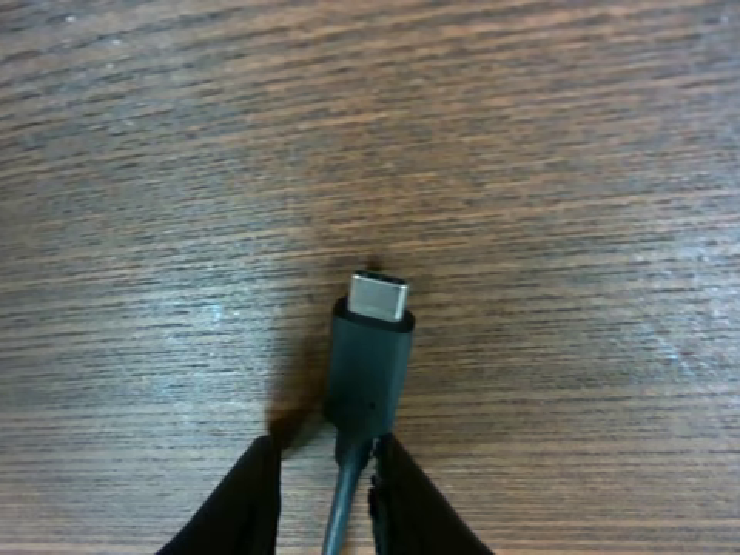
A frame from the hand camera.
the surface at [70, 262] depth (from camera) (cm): 7.6
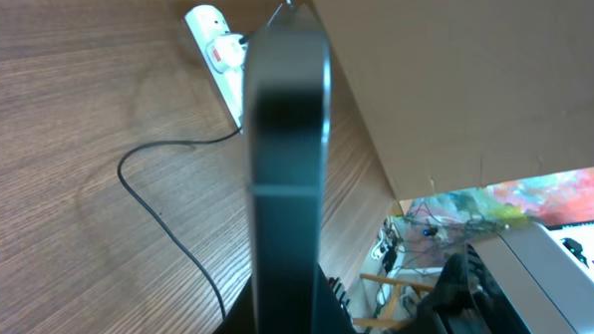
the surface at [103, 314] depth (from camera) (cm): 32.5
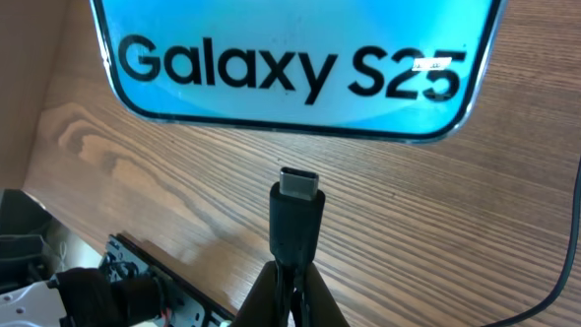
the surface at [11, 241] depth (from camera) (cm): 208.0
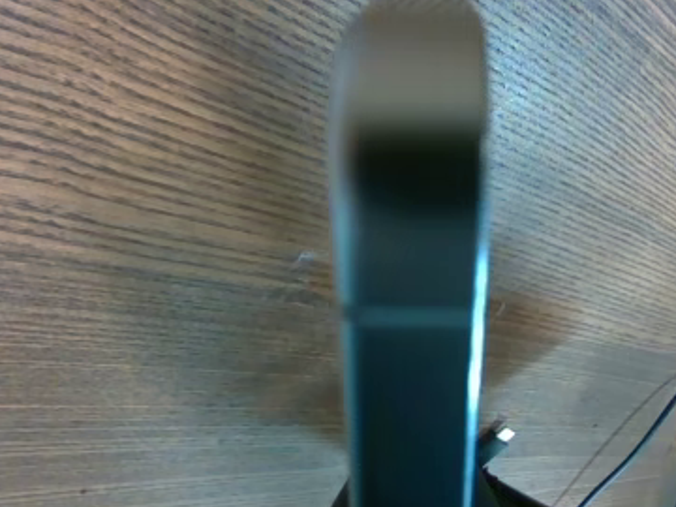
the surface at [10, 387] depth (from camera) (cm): 15.2
